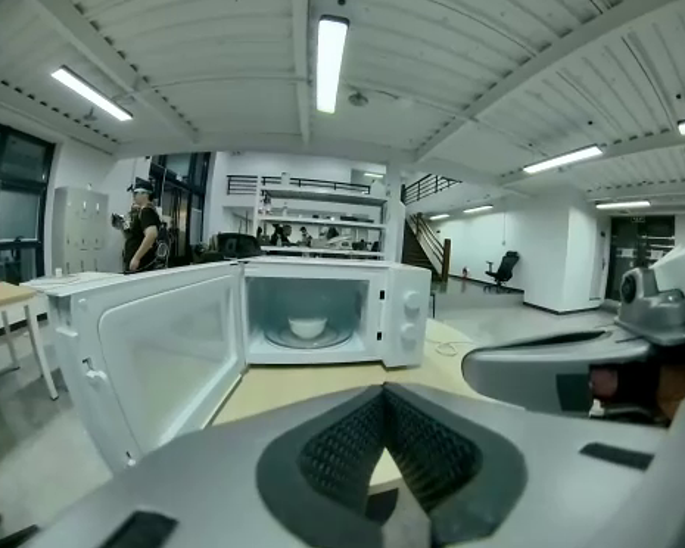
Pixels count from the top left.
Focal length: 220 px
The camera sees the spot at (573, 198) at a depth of 3.00 m.
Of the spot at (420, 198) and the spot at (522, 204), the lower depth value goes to the spot at (522, 204).
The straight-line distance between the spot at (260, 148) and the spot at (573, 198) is 6.17 m.
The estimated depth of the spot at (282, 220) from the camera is 3.27 m.
